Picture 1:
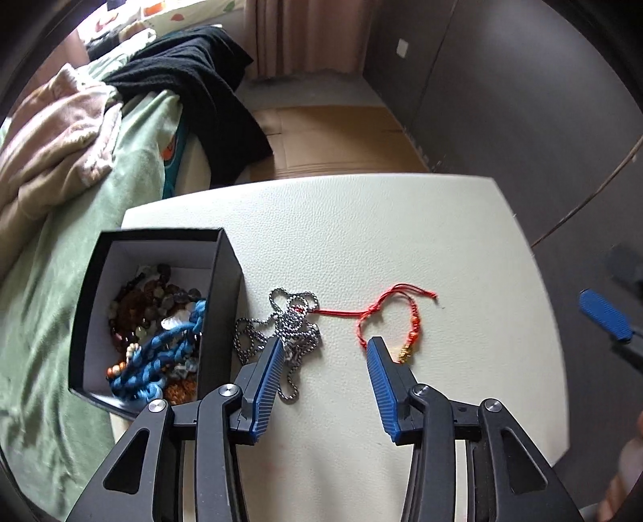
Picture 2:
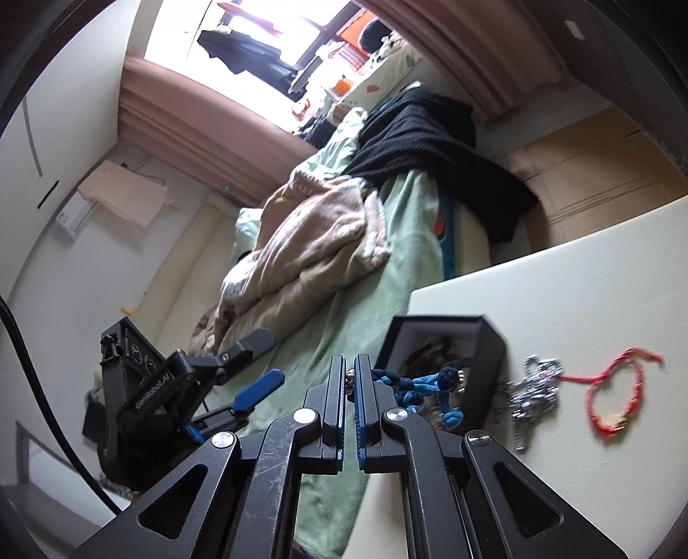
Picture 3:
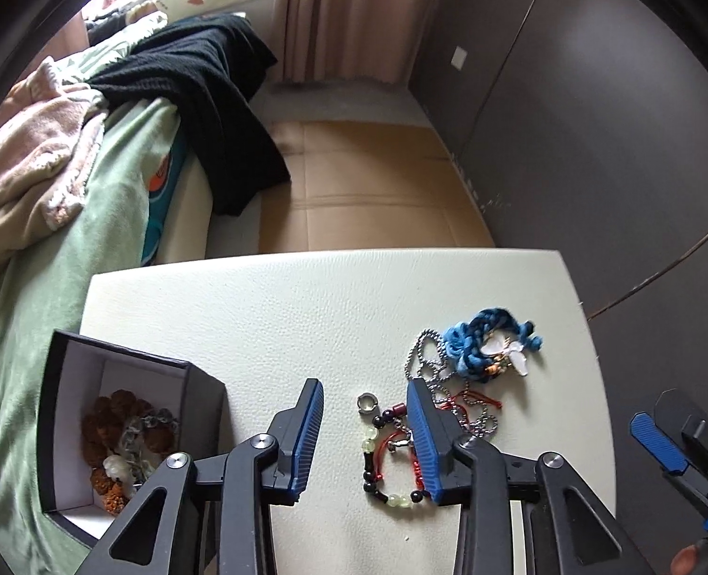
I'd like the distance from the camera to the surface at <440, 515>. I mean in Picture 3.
5.1 inches

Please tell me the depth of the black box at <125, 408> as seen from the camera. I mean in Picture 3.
4.7 inches

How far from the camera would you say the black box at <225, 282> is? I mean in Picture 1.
5.3 inches

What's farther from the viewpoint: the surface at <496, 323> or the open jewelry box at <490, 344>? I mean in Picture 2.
the surface at <496, 323>

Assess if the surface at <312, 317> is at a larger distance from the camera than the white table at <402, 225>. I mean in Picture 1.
no

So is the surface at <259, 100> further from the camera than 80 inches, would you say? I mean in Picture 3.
no

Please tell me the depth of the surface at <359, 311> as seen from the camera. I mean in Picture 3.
7.2 inches

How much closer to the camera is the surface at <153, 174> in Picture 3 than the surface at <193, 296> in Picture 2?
59.5 inches

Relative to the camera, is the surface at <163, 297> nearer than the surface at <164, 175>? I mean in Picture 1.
yes

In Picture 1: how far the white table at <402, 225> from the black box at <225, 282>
5.9 inches

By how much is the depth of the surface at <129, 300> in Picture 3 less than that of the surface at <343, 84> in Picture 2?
47.6 inches

